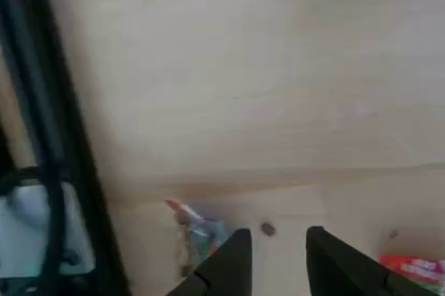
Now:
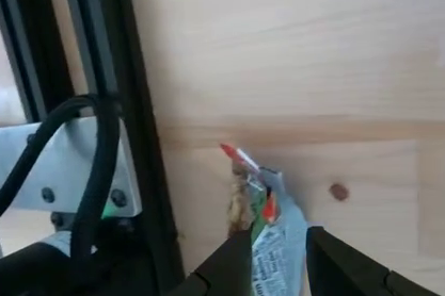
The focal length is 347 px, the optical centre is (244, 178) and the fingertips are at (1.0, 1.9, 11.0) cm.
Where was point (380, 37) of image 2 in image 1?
[284, 109]
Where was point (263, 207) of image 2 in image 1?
[207, 249]
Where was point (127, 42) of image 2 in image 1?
[69, 112]
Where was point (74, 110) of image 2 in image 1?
[19, 179]
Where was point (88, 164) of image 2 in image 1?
[34, 229]
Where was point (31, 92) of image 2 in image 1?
out of view
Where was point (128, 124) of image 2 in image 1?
[77, 187]
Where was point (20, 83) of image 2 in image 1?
out of view
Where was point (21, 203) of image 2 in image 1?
out of view
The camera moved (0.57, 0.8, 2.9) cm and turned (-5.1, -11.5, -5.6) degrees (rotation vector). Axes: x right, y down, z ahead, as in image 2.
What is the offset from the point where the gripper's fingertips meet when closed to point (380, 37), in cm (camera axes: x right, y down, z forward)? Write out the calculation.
In image 1: (284, 109)
Lens distortion: small
With the camera's turn undone = (284, 109) rotated by (5.1, 11.5, 5.6) degrees = (368, 80)
Disparity in y = 80 - 37 = 43 px
Pixels from centre = 80 - 178 = -98 px
Depth = (focal length * move down - pixels from centre * move ahead) / disparity = (347 * 0.8 - (-98) * 2.9) / 43 = (277.6 - (-284.2)) / 43 = 561.8 / 43 = 13.1 cm
Right of the camera = (x - centre x) * depth / focal length = (380 - 244) * 13.1 / 347 = 5.1 cm
Down from the camera = (y - centre y) * depth / focal length = (37 - 178) * 13.1 / 347 = -5.3 cm
From the fingertips = (right, down, depth) - fingertips = (5.1, -5.3, 13.1) - (1.0, 1.9, 11.0) = (4.1, -7.2, 2.1) cm
Between the fingers? no
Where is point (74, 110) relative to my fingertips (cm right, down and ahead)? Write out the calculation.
In image 1: (19, 179)
Lens distortion: small
With the camera's turn undone = (19, 179) rotated by (5.1, 11.5, 5.6) degrees = (109, 133)
Disparity in x = 109 - 74 = 35 px
Pixels from centre = 109 - 244 = -135 px
Depth = (focal length * move right - pixels from centre * move ahead) / disparity = (347 * 0.57 - (-135) * 2.9) / 35 = (197.79 - (-391.5)) / 35 = 589.29 / 35 = 16.8 cm
Right of the camera = (x - centre x) * depth / focal length = (74 - 244) * 16.8 / 347 = -8.2 cm
Down from the camera = (y - centre y) * depth / focal length = (110 - 178) * 16.8 / 347 = -3.3 cm
From the fingertips = (right, down, depth) - fingertips = (-8.2, -3.3, 16.8) - (1.0, 1.9, 11.0) = (-9.2, -5.2, 5.8) cm
Between the fingers? no
